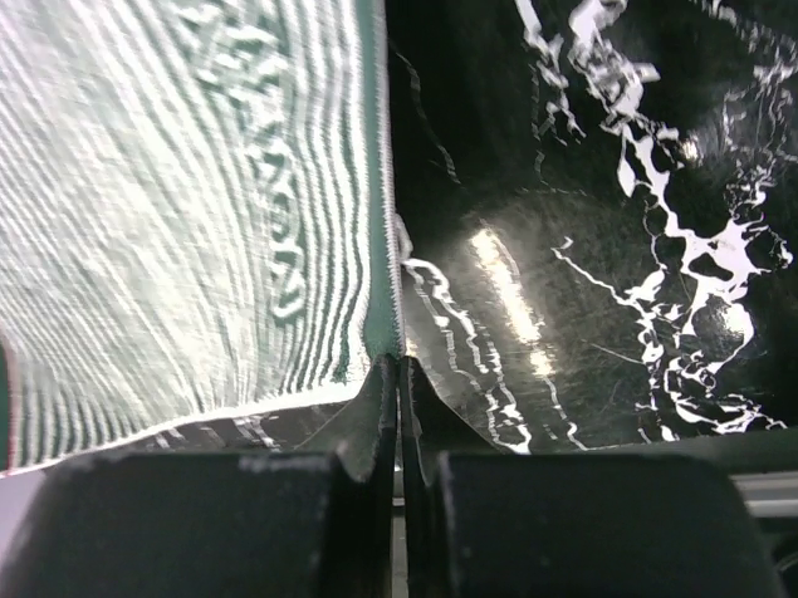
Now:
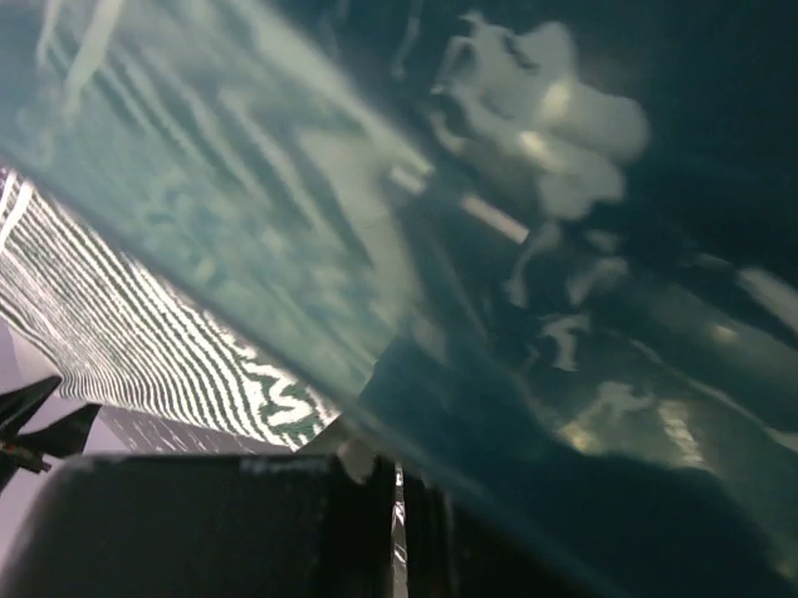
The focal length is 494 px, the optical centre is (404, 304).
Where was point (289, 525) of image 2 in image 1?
on the gripper
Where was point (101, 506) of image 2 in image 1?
on the gripper
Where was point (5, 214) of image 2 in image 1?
out of view
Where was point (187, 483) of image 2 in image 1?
on the gripper
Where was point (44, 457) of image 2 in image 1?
out of view
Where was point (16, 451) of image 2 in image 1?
out of view
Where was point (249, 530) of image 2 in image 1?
on the gripper
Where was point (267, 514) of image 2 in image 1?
on the gripper
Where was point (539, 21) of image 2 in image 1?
out of view
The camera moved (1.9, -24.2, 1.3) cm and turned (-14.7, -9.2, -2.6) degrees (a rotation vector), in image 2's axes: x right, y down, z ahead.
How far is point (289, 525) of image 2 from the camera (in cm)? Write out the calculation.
Match in image 1: it moves with the camera, so can't triangulate
Estimated depth ≈ 3.1 cm
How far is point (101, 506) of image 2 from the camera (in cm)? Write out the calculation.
Match in image 1: it moves with the camera, so can't triangulate
Estimated depth ≈ 3.2 cm
